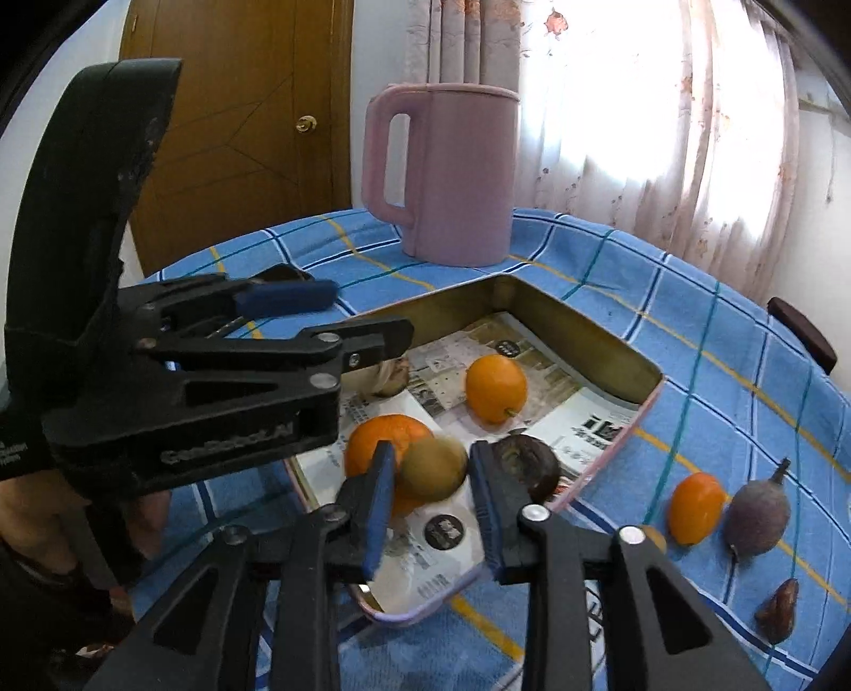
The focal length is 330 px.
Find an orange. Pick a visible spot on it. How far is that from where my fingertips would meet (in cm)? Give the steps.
Where the fingertips would meet: at (431, 455), depth ≈ 12.9 cm
Orange: at (494, 385), depth ≈ 17.5 cm
Forward = object depth − fingertip depth = 17.5 − 12.9 = 4.6 cm
Right of the fingertips ≈ 3.5 cm
Down from the fingertips ≈ -2.6 cm
Straight-line distance = √(forward² + right² + down²) = √(4.6² + 3.5² + (-2.6)²) = 6.3 cm
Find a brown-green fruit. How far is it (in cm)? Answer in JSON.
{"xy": [432, 469], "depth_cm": 10.8}
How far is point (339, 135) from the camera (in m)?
0.783
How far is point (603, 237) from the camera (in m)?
0.340
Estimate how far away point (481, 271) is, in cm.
35.1
